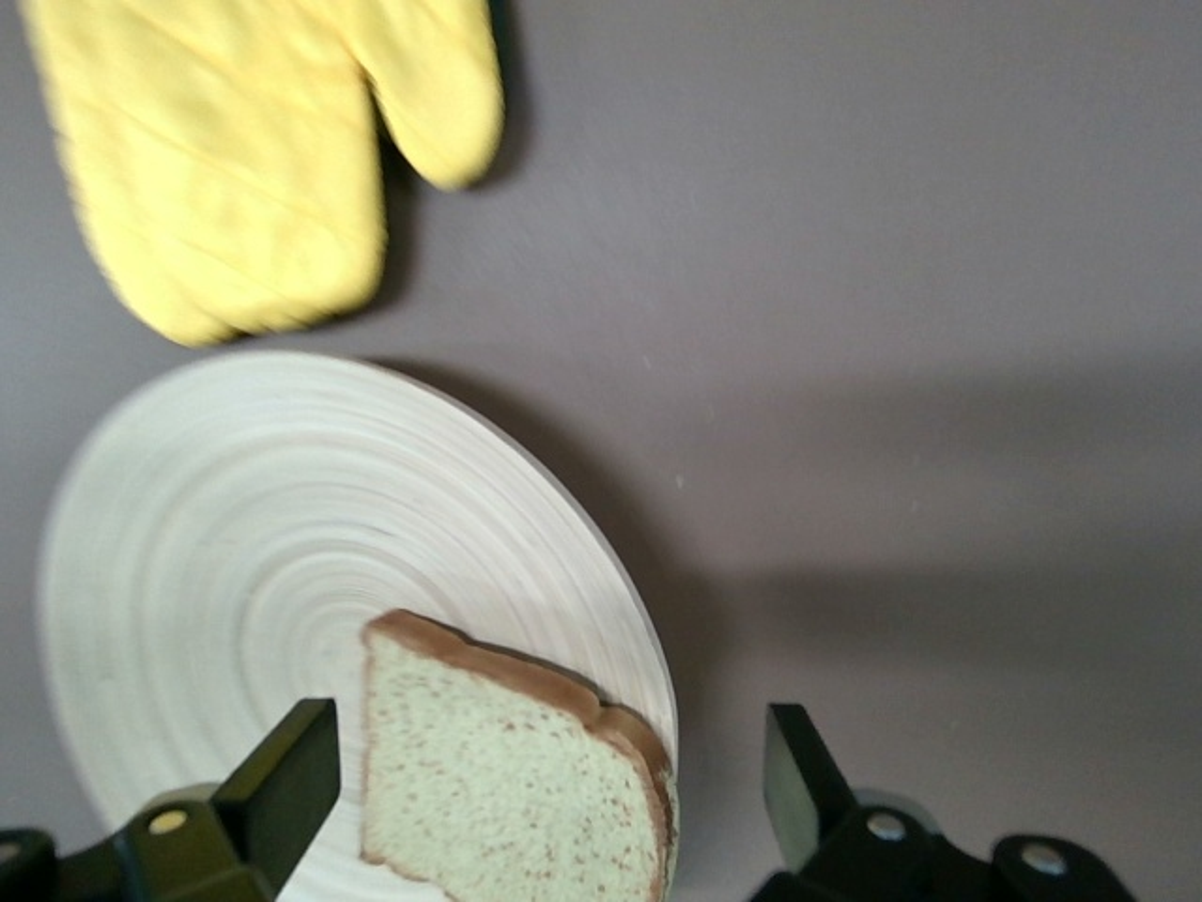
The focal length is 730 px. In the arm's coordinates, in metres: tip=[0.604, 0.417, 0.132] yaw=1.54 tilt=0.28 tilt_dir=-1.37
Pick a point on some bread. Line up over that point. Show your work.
Bread: at (506, 778)
Spot straight below the gripper: (640, 587)
Gap right in the picture ~ -0.049 m
Gap up in the picture ~ -0.076 m
Picture right, in the arm's axes = (cos(yaw), sin(yaw)) = (cos(1.54), sin(1.54)) = (0.031, 1.000)
Picture up, in the arm's axes = (-sin(yaw), cos(yaw)) = (-1.000, 0.031)
Move = gap right * picture right + gap up * picture up = -0.049 * (0.031, 1.000) + (-0.076) * (-1.000, 0.031) = (0.074, -0.051) m
Goal = tip + move = (0.604, 0.417) + (0.074, -0.051) = (0.678, 0.366) m
Length of the move = sqrt(0.074**2 + (-0.051)**2) = 0.090 m
Lined up to begin with (within 0.02 m)? 0.090 >= 0.02, so no
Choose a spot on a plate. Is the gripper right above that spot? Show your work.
Plate: at (246, 547)
Spot straight below the gripper: (640, 587)
Gap right in the picture ~ -0.175 m
Gap up in the picture ~ -0.005 m (as if seen from straight overhead; perspective puts the point's pixel above the landing spot)
Picture right, in the arm's axes = (cos(yaw), sin(yaw)) = (cos(1.54), sin(1.54)) = (0.031, 1.000)
Picture up, in the arm's axes = (-sin(yaw), cos(yaw)) = (-1.000, 0.031)
Move = gap right * picture right + gap up * picture up = -0.175 * (0.031, 1.000) + (-0.005) * (-1.000, 0.031) = (0.000, -0.175) m
Goal = tip + move = (0.604, 0.417) + (0.000, -0.175) = (0.604, 0.242) m
Length of the move = sqrt(0.000**2 + (-0.175)**2) = 0.175 m
Lined up (within 0.02 m)? 0.175 >= 0.02, so no
